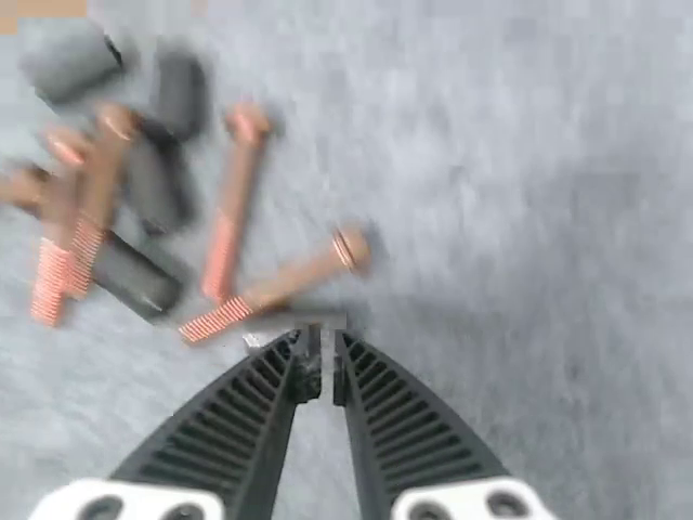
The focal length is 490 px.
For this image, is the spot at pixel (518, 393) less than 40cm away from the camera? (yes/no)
yes
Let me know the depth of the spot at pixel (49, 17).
Close to 21.6cm.
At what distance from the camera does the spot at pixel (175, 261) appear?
Its depth is about 18.7cm.
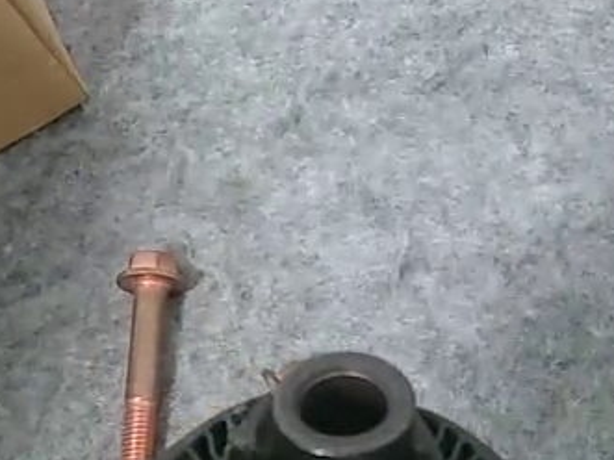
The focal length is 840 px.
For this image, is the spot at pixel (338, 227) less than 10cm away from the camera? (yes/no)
no
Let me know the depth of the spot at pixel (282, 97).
Close to 29.1cm.
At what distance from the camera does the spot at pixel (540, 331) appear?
Its depth is about 23.0cm.
